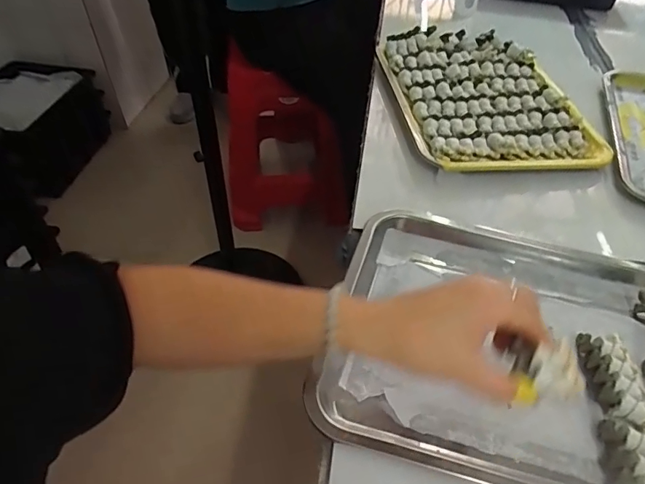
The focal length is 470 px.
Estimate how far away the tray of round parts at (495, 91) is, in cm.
67.9
